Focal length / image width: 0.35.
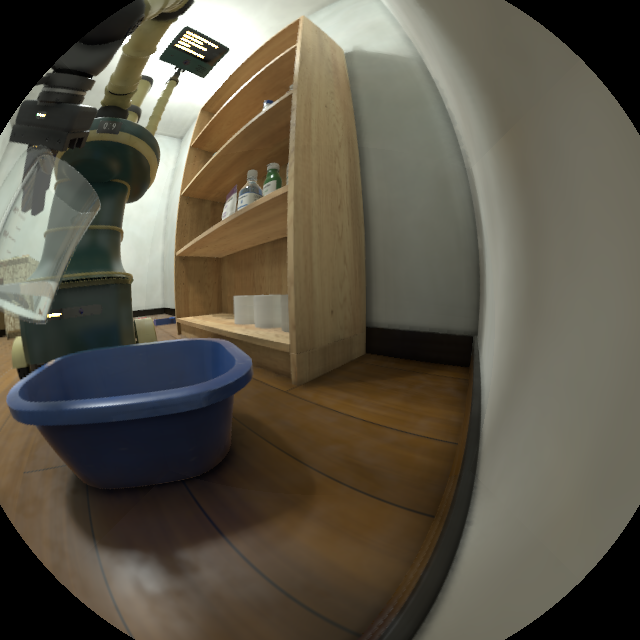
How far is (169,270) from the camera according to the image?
2.099m

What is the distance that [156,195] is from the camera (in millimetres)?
2029

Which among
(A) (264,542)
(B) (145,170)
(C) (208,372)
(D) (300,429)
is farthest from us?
(B) (145,170)

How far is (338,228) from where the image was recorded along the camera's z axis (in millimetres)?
523

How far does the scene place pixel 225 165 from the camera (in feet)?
2.358

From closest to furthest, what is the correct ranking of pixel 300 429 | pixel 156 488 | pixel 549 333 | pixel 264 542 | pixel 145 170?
pixel 549 333
pixel 264 542
pixel 156 488
pixel 300 429
pixel 145 170

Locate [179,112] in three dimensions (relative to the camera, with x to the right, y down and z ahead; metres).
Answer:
(-1.753, -2.589, 1.492)

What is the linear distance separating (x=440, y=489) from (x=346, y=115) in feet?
3.107

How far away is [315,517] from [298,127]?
667 millimetres

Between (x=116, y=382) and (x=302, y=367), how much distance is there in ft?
1.192

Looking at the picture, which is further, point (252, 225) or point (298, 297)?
point (252, 225)

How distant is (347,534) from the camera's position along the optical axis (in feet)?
0.402

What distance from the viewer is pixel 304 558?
0.324ft

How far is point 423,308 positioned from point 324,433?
0.437m

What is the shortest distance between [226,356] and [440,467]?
30.0cm

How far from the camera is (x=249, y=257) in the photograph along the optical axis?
977 millimetres

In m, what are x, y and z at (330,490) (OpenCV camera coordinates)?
(0.011, 0.171, 0.178)

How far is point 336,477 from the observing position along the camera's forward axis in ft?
0.645

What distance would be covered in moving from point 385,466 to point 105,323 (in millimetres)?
583

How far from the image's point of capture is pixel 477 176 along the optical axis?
0.194m

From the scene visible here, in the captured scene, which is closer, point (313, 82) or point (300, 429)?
point (300, 429)

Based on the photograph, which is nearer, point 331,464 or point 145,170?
point 331,464

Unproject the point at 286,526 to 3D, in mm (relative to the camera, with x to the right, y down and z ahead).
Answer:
(-29, 177, 131)
